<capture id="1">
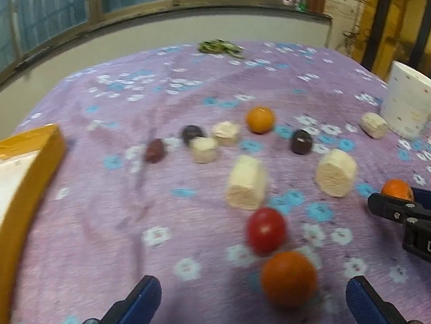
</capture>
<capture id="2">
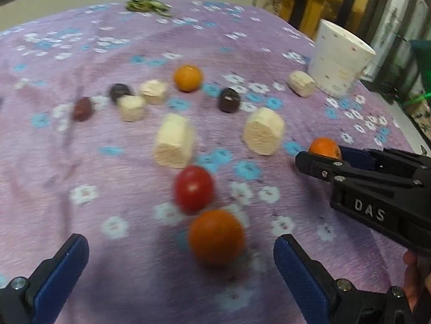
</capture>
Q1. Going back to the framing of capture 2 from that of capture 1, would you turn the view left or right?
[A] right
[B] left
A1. A

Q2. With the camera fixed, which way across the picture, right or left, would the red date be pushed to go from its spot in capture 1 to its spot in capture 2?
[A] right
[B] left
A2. B

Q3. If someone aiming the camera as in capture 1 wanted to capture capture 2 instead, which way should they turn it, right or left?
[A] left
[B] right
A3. B

